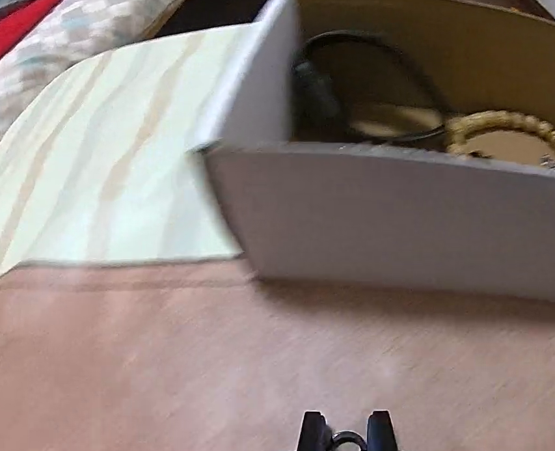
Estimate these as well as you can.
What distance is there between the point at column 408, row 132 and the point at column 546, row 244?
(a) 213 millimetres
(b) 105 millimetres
b
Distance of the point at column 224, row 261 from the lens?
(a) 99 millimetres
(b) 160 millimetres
b
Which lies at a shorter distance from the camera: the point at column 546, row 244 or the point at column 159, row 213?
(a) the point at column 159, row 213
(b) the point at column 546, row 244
b
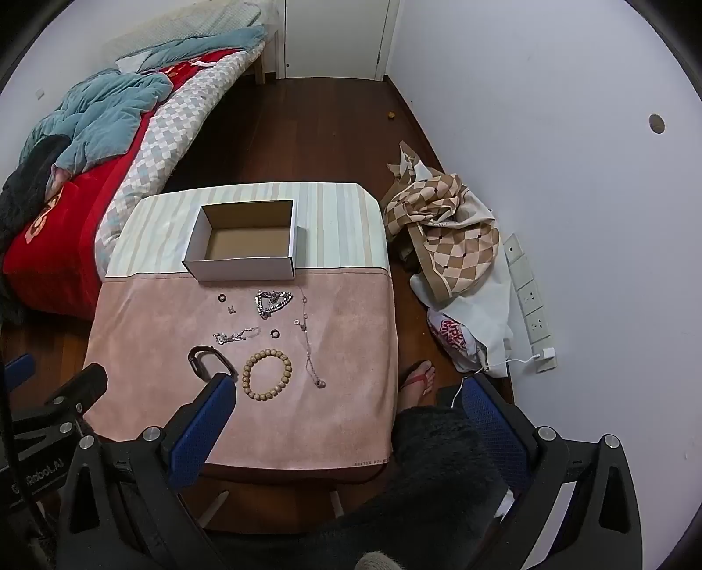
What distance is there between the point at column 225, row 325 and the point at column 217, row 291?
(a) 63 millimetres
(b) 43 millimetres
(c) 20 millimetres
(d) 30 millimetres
a
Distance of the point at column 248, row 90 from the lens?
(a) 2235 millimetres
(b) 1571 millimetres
b
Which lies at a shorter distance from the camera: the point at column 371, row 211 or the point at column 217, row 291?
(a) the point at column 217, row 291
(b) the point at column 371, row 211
a
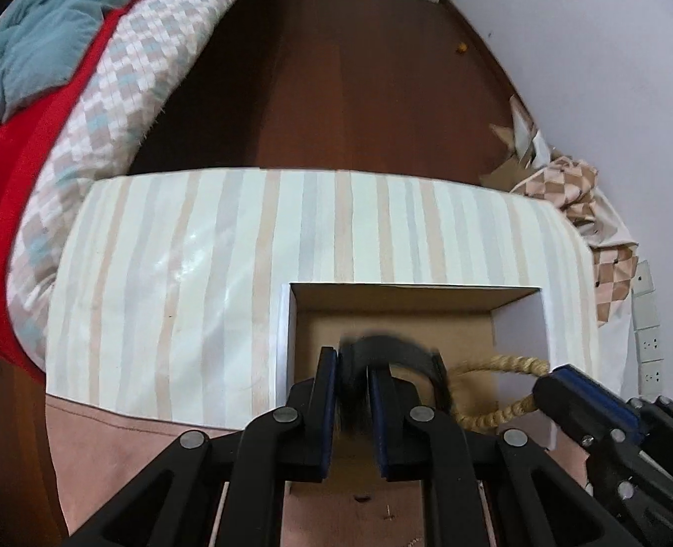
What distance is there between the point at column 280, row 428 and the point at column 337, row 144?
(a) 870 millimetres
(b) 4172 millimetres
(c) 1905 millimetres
a
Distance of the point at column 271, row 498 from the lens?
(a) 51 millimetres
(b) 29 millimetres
a
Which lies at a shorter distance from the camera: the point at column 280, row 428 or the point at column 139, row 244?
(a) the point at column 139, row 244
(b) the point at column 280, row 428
b
